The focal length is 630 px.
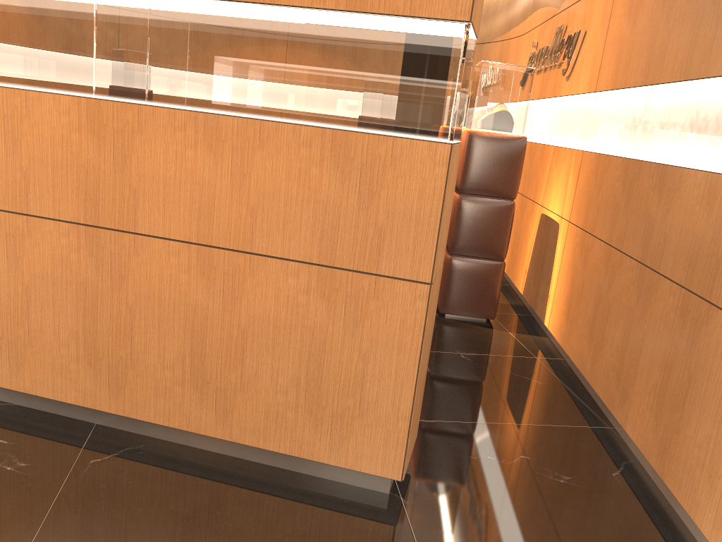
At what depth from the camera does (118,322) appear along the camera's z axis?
2.67m

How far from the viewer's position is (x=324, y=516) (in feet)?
7.92

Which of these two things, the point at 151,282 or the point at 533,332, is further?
the point at 533,332

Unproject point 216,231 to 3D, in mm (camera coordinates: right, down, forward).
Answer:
(-573, -155, 2475)

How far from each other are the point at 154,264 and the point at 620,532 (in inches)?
86.4

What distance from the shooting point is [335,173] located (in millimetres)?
2314

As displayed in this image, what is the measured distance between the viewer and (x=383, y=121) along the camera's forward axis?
2241 millimetres

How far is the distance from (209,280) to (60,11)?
1187 mm

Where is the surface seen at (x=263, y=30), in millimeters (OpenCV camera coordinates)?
(-354, -871, 2270)

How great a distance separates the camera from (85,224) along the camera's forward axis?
260 cm

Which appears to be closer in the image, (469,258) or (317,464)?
(317,464)

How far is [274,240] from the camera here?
2425 mm

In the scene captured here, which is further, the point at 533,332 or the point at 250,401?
the point at 533,332

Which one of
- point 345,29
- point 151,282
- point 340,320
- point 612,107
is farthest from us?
point 612,107

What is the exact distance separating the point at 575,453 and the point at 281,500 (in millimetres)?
1537

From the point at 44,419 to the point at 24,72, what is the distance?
152 centimetres

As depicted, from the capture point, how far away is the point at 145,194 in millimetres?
2510

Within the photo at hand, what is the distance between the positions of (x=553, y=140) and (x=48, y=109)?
404 cm

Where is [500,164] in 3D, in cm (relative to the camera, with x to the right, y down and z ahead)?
(106, -81, 475)

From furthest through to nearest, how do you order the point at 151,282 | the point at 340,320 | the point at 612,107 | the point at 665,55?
the point at 612,107 → the point at 665,55 → the point at 151,282 → the point at 340,320

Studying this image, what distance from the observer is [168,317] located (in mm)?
2606

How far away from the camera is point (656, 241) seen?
10.2ft

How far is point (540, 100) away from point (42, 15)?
461 centimetres
